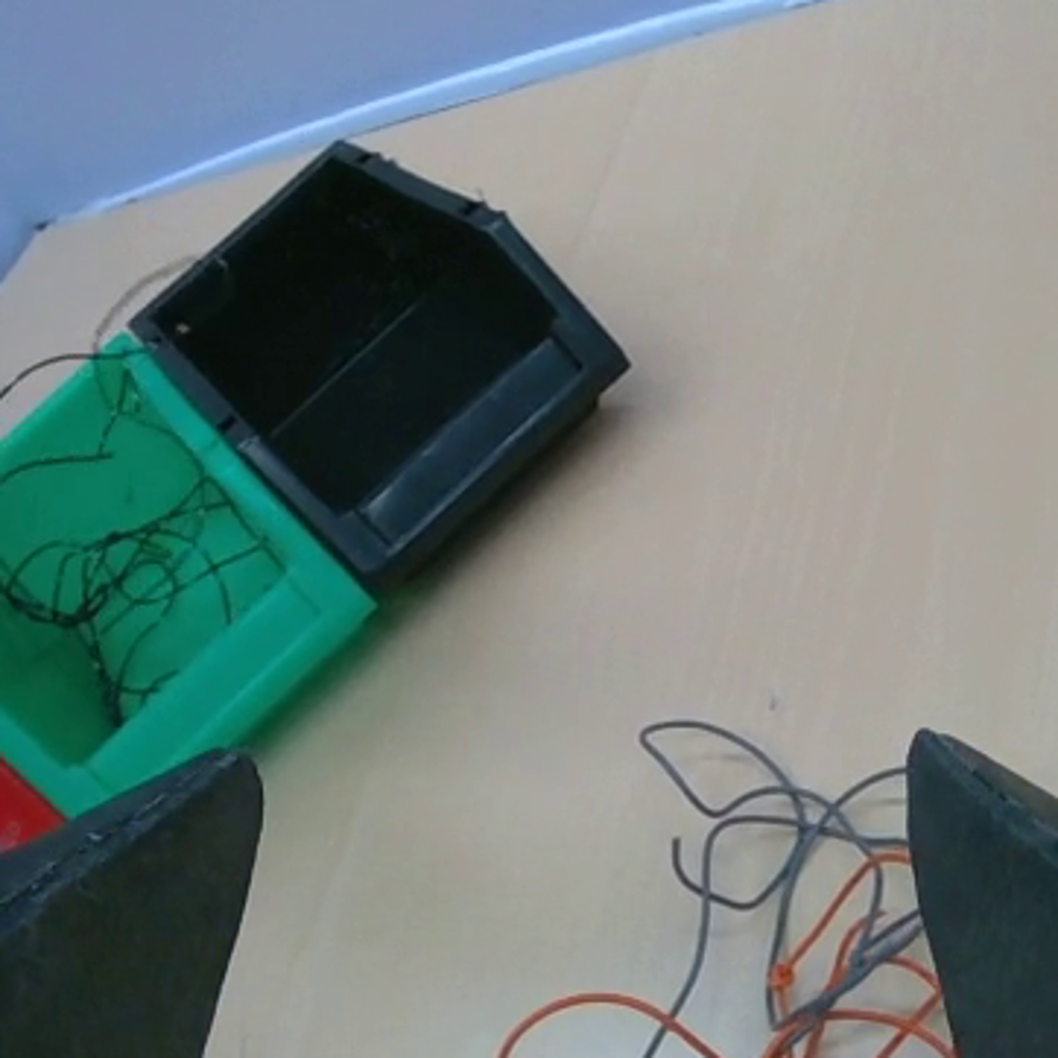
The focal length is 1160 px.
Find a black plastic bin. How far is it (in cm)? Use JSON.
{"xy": [375, 340], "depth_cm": 52.6}
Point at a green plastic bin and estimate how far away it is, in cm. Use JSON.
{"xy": [130, 603], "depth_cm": 49.2}
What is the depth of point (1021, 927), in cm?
10.6
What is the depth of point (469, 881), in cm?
34.4
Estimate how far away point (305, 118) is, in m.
0.721
